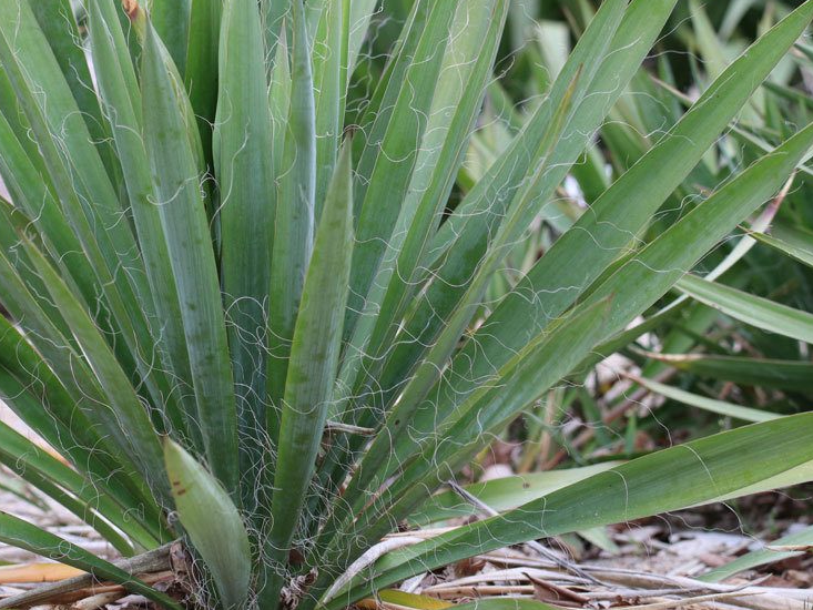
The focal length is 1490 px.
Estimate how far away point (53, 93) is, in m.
1.04
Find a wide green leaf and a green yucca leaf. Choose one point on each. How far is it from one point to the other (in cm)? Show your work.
Wide green leaf: at (213, 530), depth ~ 89.3 cm
Green yucca leaf: at (191, 256), depth ~ 92.2 cm
Offset across the image ~ 16.5 cm
Depth offset = 92.2 - 89.3 = 2.9 cm
Straight-line distance = sqrt(offset across the image**2 + depth offset**2) = sqrt(16.5**2 + 2.9**2) = 16.8 cm
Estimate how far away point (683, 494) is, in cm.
93.8
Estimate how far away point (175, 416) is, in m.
1.03
